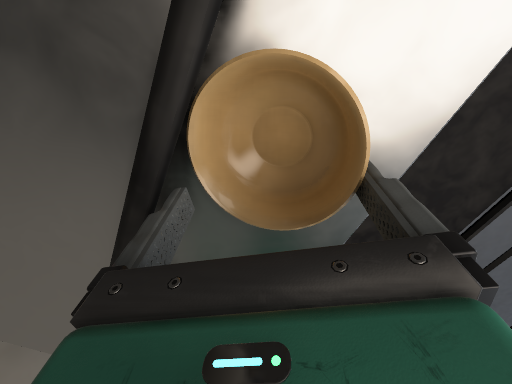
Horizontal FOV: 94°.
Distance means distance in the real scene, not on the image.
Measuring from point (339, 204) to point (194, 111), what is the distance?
102 mm

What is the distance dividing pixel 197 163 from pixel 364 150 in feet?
0.331

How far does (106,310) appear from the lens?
0.072 metres

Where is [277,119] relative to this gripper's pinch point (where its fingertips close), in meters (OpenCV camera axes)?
(0.007, -0.047, 0.004)

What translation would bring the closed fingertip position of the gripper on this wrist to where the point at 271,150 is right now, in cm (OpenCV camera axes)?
(0.4, -2.8, 1.5)

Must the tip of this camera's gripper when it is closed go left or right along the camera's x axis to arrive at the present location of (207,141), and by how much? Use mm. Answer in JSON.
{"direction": "left", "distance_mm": 41}

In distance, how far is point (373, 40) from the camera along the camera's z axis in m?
0.153

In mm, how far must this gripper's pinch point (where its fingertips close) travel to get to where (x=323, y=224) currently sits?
87

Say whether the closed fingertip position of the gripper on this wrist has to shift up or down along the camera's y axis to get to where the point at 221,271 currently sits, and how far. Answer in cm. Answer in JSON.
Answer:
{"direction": "down", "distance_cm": 2.9}

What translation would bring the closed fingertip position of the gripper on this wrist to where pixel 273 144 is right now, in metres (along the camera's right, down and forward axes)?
(0.005, -0.032, 0.013)

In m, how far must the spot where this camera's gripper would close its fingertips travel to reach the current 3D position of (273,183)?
0.022

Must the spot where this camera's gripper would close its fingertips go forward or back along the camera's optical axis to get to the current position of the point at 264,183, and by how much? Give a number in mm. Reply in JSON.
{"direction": "forward", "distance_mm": 22}

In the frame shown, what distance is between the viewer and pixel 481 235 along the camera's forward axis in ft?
4.367

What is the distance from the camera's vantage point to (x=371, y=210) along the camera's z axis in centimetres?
12.6

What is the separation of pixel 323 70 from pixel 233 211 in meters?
0.101

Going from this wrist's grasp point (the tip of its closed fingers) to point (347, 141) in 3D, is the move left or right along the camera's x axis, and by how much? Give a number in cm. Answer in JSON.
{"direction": "right", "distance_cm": 4.8}

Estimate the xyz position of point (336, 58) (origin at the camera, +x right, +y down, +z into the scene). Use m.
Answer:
(0.053, -0.088, 0.159)

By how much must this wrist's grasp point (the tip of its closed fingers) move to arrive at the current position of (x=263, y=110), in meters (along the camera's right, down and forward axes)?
(-0.003, -0.053, 0.003)

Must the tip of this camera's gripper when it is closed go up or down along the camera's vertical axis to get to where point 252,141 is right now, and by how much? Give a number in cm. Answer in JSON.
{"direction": "up", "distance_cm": 3.4}

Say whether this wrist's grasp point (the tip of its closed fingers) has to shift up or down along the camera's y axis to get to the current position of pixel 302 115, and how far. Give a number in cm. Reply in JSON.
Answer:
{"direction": "up", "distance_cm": 4.8}
